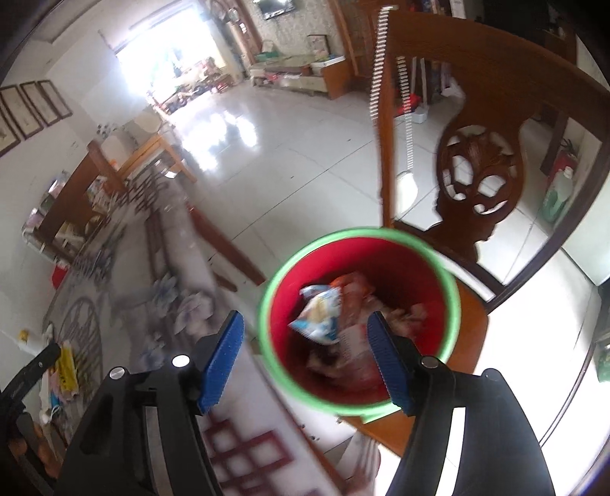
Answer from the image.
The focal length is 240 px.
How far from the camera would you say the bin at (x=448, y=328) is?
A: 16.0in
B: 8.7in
B
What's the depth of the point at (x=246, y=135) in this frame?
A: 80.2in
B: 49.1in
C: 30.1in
A
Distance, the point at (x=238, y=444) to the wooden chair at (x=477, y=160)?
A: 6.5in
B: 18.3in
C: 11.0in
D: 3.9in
B
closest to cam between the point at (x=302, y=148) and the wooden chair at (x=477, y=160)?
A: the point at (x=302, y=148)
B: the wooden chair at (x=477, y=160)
B
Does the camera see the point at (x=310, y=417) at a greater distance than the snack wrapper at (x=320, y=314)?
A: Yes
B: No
A
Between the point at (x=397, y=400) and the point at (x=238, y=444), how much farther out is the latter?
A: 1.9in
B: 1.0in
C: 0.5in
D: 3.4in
D
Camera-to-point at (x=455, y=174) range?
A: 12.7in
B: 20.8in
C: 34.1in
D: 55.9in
A
